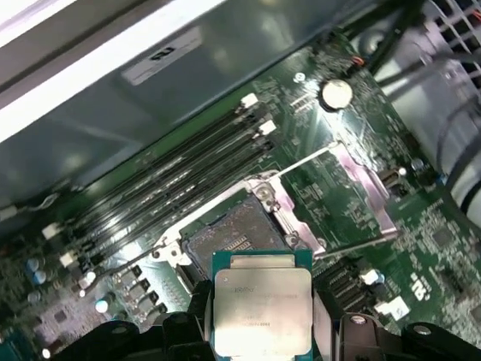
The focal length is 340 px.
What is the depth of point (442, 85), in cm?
25.1
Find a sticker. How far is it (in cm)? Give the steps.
Pixel: (189, 40)
Endpoints: (127, 80), (200, 34)
Size in pixels = √((200 - 127)² + (80 - 34)²) = 86 px
True size ≈ 3.0 cm
Distance = focal length × true size / size in pixels = 340 × 3.0 / 86 = 11.9 cm
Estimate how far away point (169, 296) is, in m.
0.224
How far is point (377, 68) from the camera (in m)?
0.246
